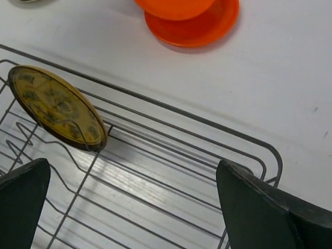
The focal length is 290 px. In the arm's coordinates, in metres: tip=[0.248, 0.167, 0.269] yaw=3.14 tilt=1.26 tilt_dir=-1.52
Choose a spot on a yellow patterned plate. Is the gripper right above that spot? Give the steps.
Yellow patterned plate: pixel (56, 108)
Where the gripper would land: (174, 215)
Offset right in the picture ≈ -0.142 m
Offset up in the picture ≈ 0.129 m
Picture right, in the arm's axes = (cos(yaw), sin(yaw)) = (cos(3.14), sin(3.14)) = (-1.000, 0.002)
Picture up, in the arm's axes = (-sin(yaw), cos(yaw)) = (-0.002, -1.000)
Move = offset right * picture right + offset up * picture up = -0.142 * (-1.000, 0.002) + 0.129 * (-0.002, -1.000) = (0.142, -0.129) m
Target = tip + move = (0.248, 0.167) + (0.142, -0.129) = (0.390, 0.038) m
Length of the move = sqrt(0.142^2 + (-0.129)^2) = 0.192 m
Lined up (within 0.02 m)? 0.192 >= 0.02, so no
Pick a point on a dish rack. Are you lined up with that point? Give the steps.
Dish rack: pixel (255, 149)
Where the gripper would land: (174, 215)
Offset right in the picture ≈ 0.111 m
Offset up in the picture ≈ 0.083 m
Picture right, in the arm's axes = (cos(yaw), sin(yaw)) = (cos(3.14), sin(3.14)) = (-1.000, 0.002)
Picture up, in the arm's axes = (-sin(yaw), cos(yaw)) = (-0.002, -1.000)
Move = offset right * picture right + offset up * picture up = 0.111 * (-1.000, 0.002) + 0.083 * (-0.002, -1.000) = (-0.111, -0.083) m
Target = tip + move = (0.248, 0.167) + (-0.111, -0.083) = (0.137, 0.084) m
Length of the move = sqrt((-0.111)^2 + (-0.083)^2) = 0.139 m
Lined up (within 0.02 m)? 0.139 >= 0.02, so no
